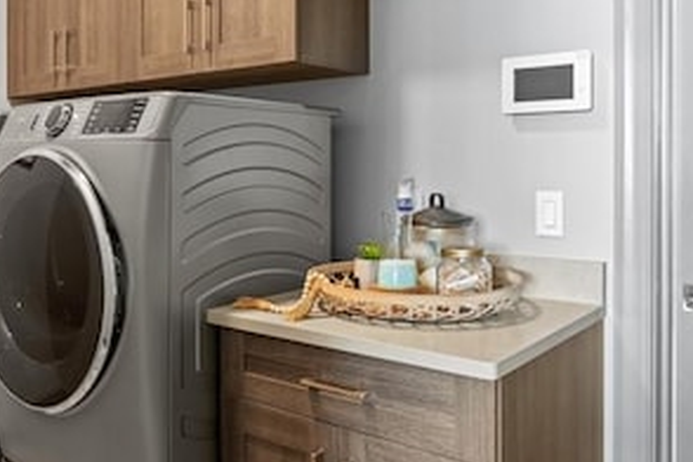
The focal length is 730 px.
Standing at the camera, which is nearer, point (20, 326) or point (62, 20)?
point (20, 326)

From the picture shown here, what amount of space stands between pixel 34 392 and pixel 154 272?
51cm

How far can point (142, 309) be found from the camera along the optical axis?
61.6 inches

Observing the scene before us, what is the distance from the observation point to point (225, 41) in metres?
1.97

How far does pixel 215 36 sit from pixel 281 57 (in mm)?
255

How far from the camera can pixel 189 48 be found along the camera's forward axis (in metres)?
2.05

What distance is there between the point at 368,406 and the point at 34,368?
2.83ft

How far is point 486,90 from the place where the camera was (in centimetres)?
189

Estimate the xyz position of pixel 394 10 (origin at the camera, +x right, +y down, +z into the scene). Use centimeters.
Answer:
(14, -63, 203)

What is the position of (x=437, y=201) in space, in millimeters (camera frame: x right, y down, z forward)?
(224, -80, 1832)

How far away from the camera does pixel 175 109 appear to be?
157cm

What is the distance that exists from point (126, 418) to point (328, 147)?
900mm

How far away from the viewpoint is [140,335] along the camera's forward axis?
1.58 m

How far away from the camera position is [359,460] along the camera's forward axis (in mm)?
1477

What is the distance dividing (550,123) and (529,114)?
2.3 inches

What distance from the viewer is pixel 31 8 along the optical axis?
101 inches

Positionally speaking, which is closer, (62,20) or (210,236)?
(210,236)

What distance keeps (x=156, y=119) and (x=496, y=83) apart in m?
0.88

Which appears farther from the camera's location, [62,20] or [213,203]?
[62,20]

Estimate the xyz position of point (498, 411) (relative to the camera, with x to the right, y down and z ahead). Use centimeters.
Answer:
(26, 30, 130)

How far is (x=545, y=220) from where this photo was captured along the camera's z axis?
1824mm
